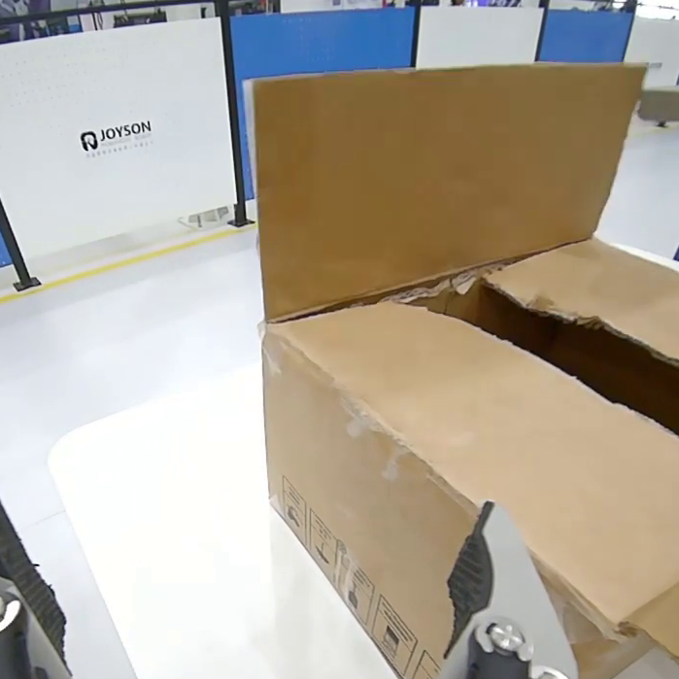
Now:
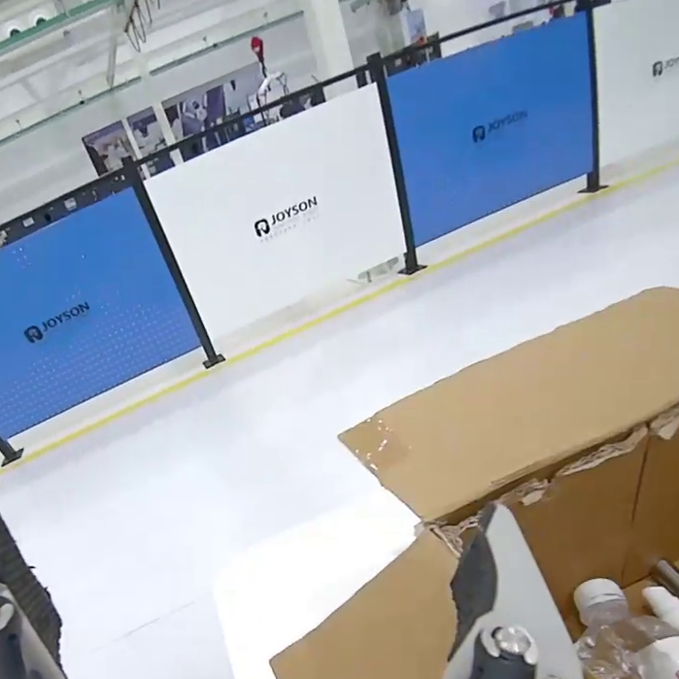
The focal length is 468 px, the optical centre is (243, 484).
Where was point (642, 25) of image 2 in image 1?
[459, 32]
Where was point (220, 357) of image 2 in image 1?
[34, 281]
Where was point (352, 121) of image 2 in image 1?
[193, 50]
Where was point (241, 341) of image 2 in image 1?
[58, 266]
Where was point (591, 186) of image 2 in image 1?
hidden
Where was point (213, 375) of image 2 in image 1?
[24, 299]
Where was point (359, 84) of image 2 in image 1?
[203, 14]
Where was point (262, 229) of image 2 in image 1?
[89, 143]
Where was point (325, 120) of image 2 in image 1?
[165, 41]
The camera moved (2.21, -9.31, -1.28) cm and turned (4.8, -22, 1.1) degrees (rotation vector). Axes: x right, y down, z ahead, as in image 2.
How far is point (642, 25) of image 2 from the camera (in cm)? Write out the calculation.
Match in image 1: (459, 32)
Lens distortion: too large to triangulate
Estimated depth ≈ 249.8 cm
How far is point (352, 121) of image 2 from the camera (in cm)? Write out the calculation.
Match in image 1: (193, 50)
Lens distortion: too large to triangulate
Estimated depth ≈ 245.2 cm
